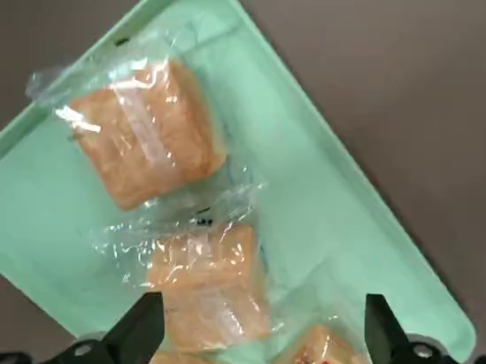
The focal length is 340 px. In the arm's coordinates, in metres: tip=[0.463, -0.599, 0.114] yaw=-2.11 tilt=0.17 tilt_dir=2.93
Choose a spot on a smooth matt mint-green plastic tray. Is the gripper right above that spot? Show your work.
Smooth matt mint-green plastic tray: at (321, 211)
Spot straight below the gripper: (268, 210)
Gap right in the image: about 0.042 m
Gap up in the image: about -0.002 m
Image right, in the arm's axes = (cos(yaw), sin(yaw)) = (cos(-2.11), sin(-2.11)) = (-0.513, -0.858)
Image up, in the arm's axes = (-sin(yaw), cos(yaw)) = (0.858, -0.513)
Move = gap right * image right + gap up * image up = 0.042 * (-0.513, -0.858) + (-0.002) * (0.858, -0.513) = (-0.023, -0.035) m
Goal = tip + move = (0.463, -0.599) + (-0.023, -0.035) = (0.440, -0.634) m
Length of the move = sqrt((-0.023)^2 + (-0.035)^2) = 0.042 m
Lined up (within 0.02 m)? 0.042 >= 0.02, so no
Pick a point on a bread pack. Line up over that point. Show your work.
Bread pack: at (144, 131)
Spot straight below the gripper: (268, 210)
Gap right in the image: about -0.070 m
Gap up in the image: about 0.068 m
Image right, in the arm's axes = (cos(yaw), sin(yaw)) = (cos(-2.11), sin(-2.11)) = (-0.513, -0.858)
Image up, in the arm's axes = (-sin(yaw), cos(yaw)) = (0.858, -0.513)
Move = gap right * image right + gap up * image up = -0.070 * (-0.513, -0.858) + 0.068 * (0.858, -0.513) = (0.094, 0.025) m
Goal = tip + move = (0.463, -0.599) + (0.094, 0.025) = (0.557, -0.574) m
Length of the move = sqrt(0.094^2 + 0.025^2) = 0.097 m
Lined up before the move (within 0.02 m)? 0.097 >= 0.02, so no
